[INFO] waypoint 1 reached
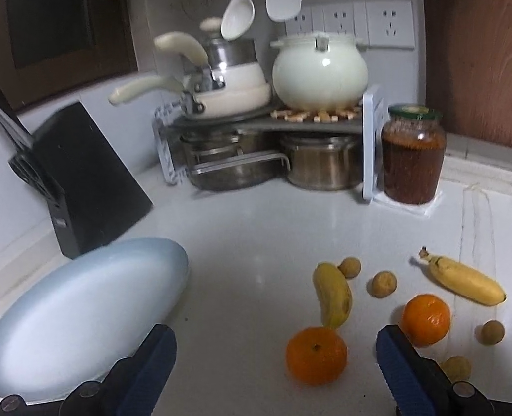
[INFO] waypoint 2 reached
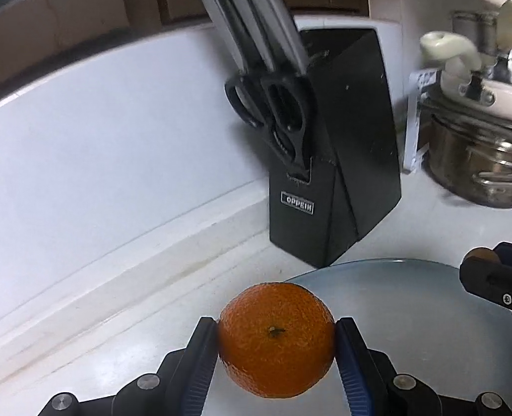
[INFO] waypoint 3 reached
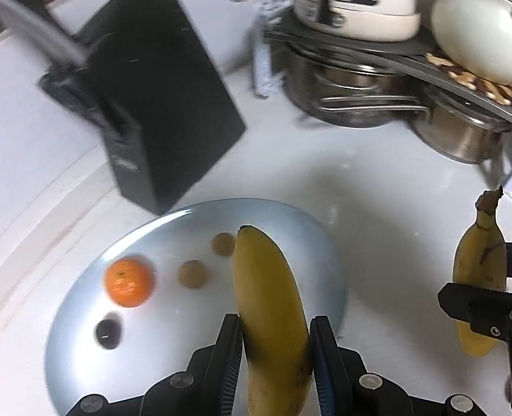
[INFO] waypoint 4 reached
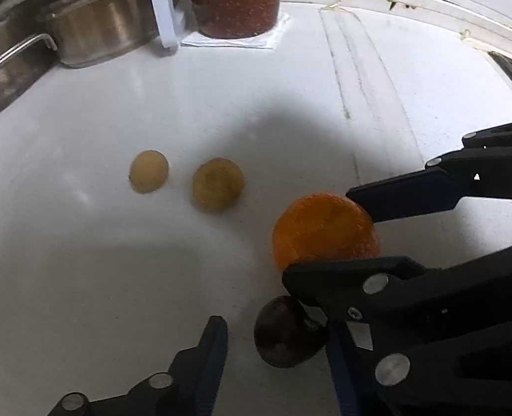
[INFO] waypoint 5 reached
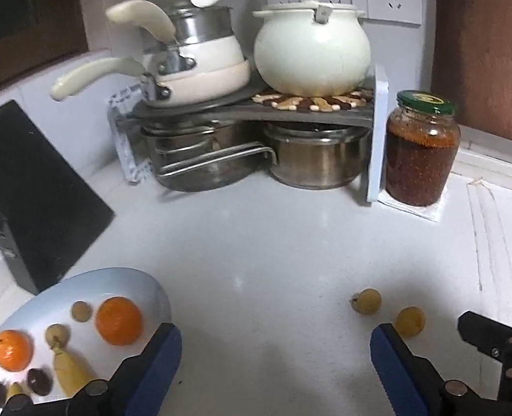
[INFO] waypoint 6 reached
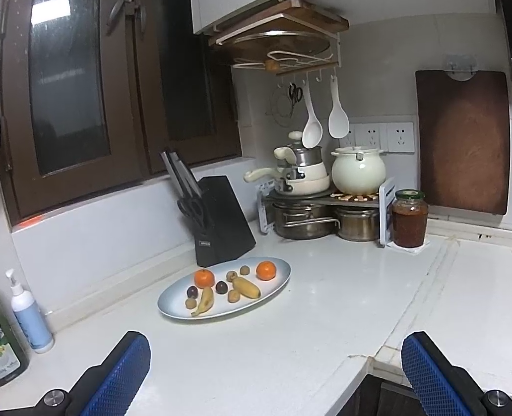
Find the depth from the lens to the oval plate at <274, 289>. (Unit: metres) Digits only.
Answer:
0.62
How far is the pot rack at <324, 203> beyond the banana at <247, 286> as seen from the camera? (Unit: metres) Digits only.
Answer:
0.22
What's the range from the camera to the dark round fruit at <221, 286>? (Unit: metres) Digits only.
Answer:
0.64
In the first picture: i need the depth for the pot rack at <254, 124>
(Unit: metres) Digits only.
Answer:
0.47
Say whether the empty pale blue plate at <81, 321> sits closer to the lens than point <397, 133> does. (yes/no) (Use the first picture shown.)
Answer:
Yes.
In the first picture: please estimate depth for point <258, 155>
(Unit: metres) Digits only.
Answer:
0.51
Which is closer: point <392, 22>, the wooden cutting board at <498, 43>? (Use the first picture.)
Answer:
wooden cutting board at <498, 43>
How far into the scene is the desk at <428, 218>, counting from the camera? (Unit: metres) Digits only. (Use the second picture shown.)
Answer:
0.35
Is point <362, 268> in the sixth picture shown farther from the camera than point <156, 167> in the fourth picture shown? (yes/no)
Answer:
Yes.
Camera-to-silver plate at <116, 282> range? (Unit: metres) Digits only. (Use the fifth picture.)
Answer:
0.30
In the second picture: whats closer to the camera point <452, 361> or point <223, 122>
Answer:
point <452, 361>
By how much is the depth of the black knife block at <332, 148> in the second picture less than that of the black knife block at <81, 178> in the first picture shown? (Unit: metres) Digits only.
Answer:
0.16
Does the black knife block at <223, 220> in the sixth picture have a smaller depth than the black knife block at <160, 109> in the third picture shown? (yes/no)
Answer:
No.
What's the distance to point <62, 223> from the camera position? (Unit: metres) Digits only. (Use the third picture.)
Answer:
0.33
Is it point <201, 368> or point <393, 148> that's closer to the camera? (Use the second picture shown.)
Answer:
point <201, 368>
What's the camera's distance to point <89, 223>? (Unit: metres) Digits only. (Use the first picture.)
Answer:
0.42
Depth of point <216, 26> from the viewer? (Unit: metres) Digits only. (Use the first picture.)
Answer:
0.48
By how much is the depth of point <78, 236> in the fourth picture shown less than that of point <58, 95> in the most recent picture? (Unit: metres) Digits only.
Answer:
0.42
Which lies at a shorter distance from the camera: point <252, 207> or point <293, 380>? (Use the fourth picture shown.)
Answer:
point <293, 380>
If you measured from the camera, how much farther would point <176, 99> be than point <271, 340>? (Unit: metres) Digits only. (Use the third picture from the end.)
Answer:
0.12
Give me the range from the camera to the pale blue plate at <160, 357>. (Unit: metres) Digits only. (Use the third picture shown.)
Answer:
0.24
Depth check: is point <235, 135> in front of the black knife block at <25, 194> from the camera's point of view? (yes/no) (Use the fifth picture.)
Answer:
No.
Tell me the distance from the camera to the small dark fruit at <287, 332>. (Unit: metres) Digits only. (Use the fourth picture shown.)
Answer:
0.10
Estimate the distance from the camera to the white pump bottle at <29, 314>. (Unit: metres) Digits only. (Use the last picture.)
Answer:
0.46
